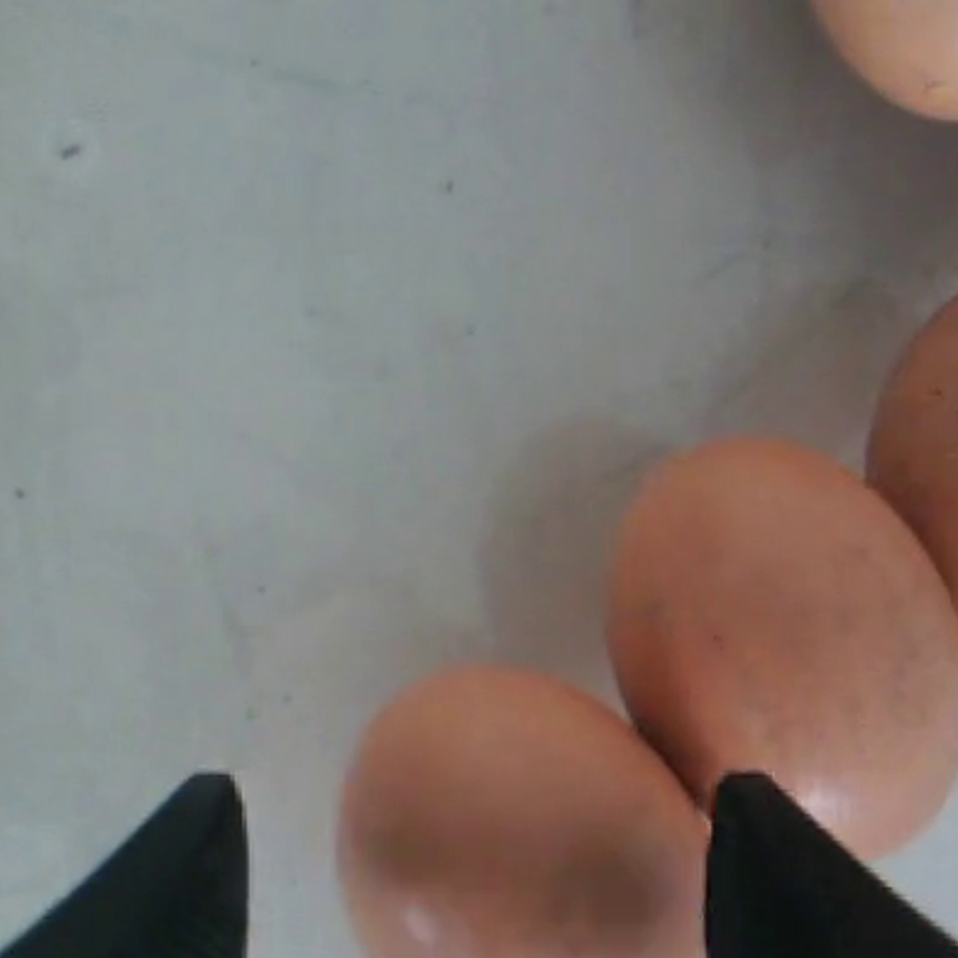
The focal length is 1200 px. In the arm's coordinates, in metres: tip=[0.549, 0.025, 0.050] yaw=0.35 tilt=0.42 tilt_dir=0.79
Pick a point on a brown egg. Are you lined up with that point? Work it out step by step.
Brown egg: pixel (785, 646)
Spot straight below the gripper: (460, 821)
Offset right in the image ≈ 0.038 m
Offset up in the image ≈ 0.017 m
Image right, in the arm's axes = (cos(yaw), sin(yaw)) = (cos(0.35), sin(0.35)) = (0.939, 0.343)
Image up, in the arm's axes = (-sin(yaw), cos(yaw)) = (-0.343, 0.939)
Move = offset right × image right + offset up × image up = 0.038 × (0.939, 0.343) + 0.017 × (-0.343, 0.939) = (0.030, 0.029) m
Goal = tip + move = (0.549, 0.025) + (0.030, 0.029) = (0.579, 0.054) m
Length of the move = √(0.030² + 0.029²) = 0.042 m
Lined up (within 0.02 m)? 0.042 ≥ 0.02, so no
